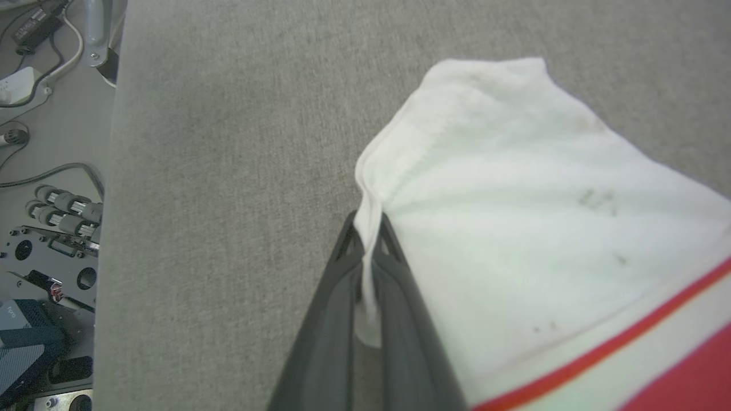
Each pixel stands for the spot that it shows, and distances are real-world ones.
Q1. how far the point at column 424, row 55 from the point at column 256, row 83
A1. 77 millimeters

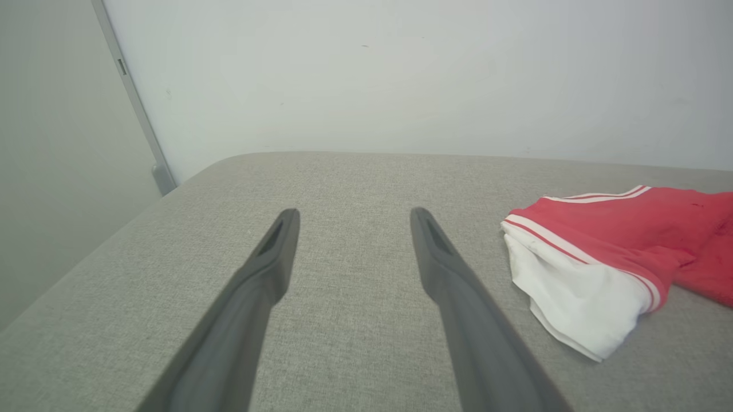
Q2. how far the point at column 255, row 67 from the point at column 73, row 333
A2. 589 millimeters

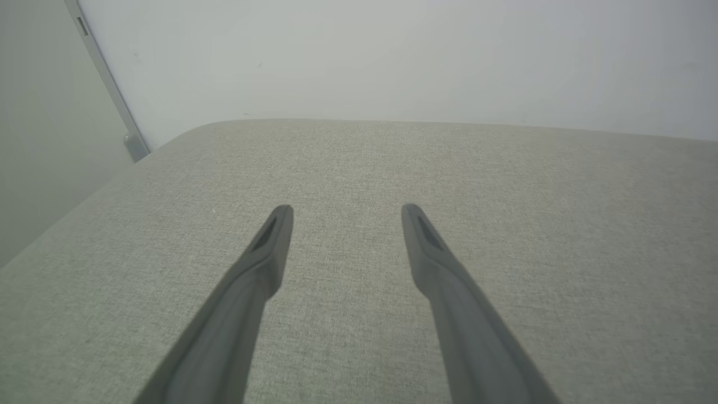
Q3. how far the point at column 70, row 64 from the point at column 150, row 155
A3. 424 millimeters

